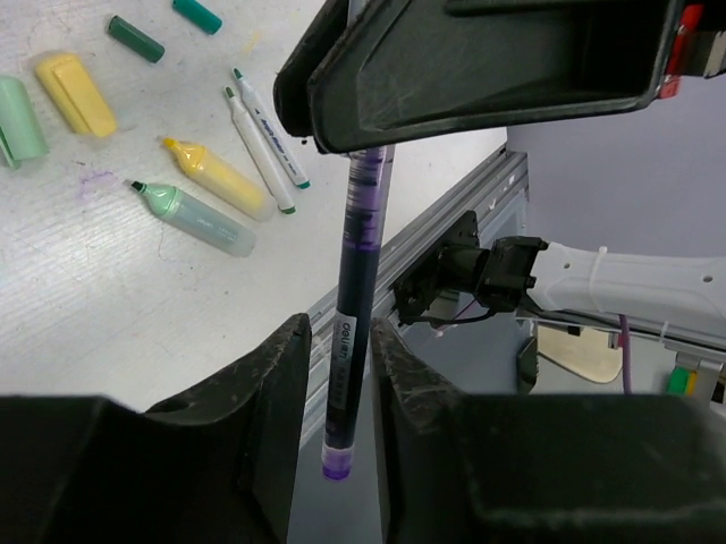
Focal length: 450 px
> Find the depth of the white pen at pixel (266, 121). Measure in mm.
350 millimeters.
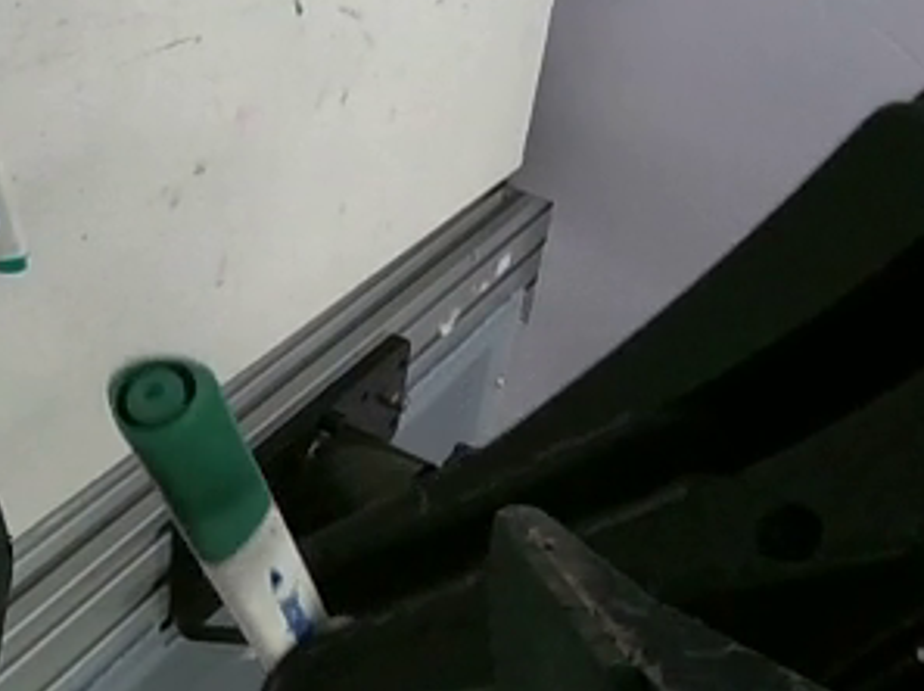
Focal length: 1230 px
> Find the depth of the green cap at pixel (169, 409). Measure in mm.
132 millimeters.
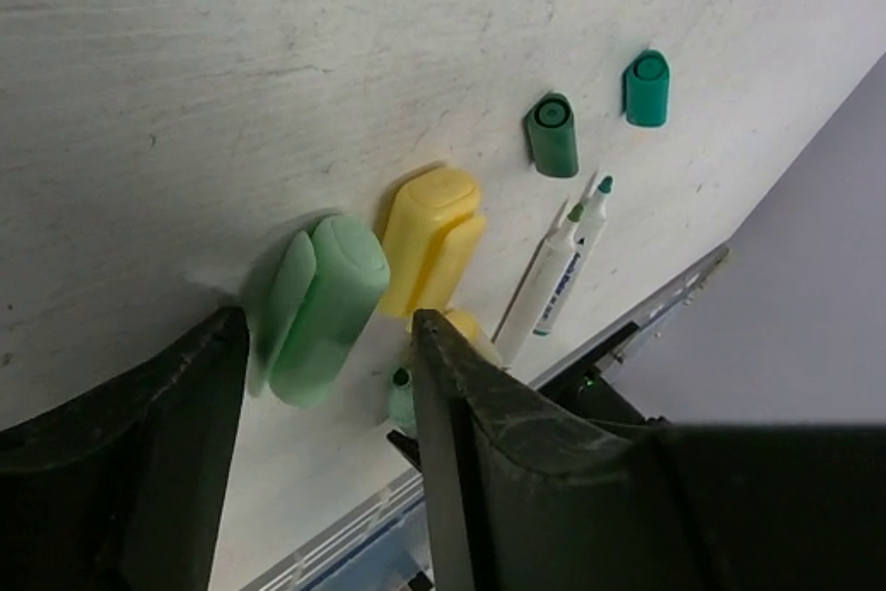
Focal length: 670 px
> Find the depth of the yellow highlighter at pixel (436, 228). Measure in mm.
156 millimeters.
